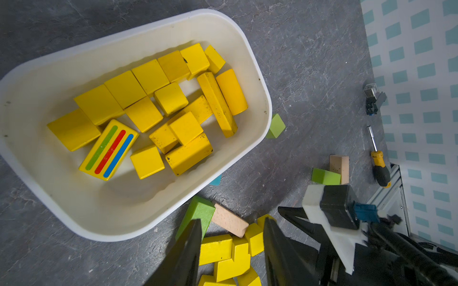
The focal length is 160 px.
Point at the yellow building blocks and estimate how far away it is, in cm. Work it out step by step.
Position in the image: (148, 74)
Opposite edges: (139, 83), (162, 69)
Apparent size = √((162 - 139)² + (83 - 69)²) = 27 px
Actual size ≈ 3.0 cm
Depth = focal length · actual size / apparent size = 160 · 3.0 / 27 = 17.8 cm
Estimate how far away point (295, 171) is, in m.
0.333
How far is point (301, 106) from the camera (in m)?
0.339
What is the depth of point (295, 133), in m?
0.333
